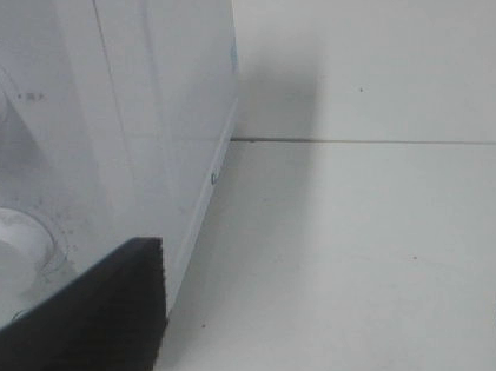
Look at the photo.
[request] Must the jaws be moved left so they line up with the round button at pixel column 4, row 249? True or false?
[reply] true
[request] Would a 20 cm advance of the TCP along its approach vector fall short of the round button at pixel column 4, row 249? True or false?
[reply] false
